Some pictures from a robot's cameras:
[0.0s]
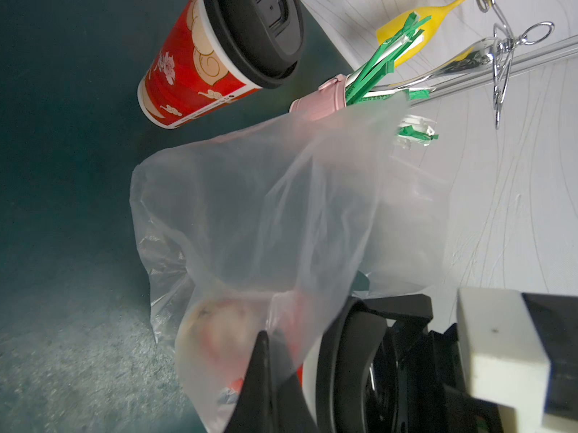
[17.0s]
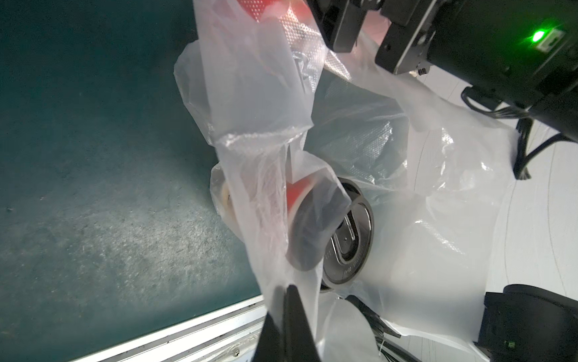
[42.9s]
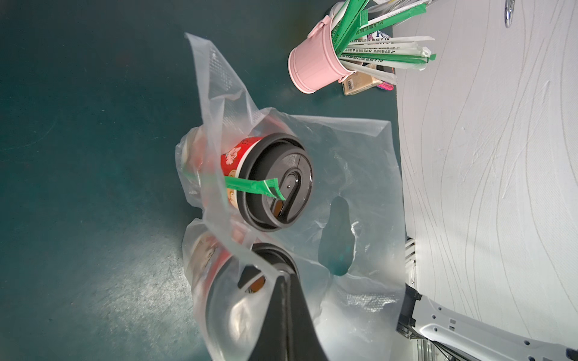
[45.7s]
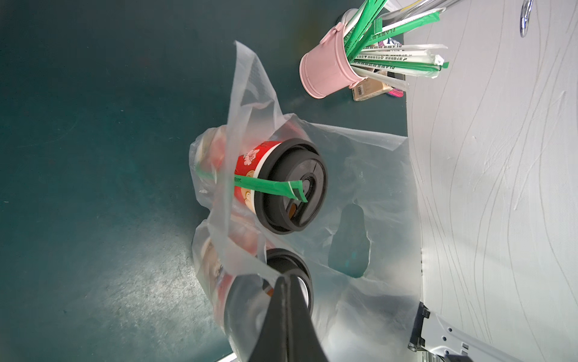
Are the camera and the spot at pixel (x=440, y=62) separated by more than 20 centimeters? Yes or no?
yes
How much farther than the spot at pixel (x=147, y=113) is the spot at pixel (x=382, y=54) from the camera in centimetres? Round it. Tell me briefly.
Close to 7 centimeters.
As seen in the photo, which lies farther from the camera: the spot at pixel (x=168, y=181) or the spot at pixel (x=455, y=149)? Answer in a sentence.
The spot at pixel (x=455, y=149) is farther.
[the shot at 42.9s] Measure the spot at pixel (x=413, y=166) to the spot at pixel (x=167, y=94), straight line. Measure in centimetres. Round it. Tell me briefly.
About 71 centimeters, straight-line.
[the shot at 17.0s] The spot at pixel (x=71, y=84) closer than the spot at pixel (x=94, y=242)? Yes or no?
yes
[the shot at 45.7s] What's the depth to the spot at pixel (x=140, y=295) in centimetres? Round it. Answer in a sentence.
Its depth is about 26 centimeters.
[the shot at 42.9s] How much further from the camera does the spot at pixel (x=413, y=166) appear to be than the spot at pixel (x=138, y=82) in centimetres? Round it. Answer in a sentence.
The spot at pixel (x=413, y=166) is 41 centimeters farther back.
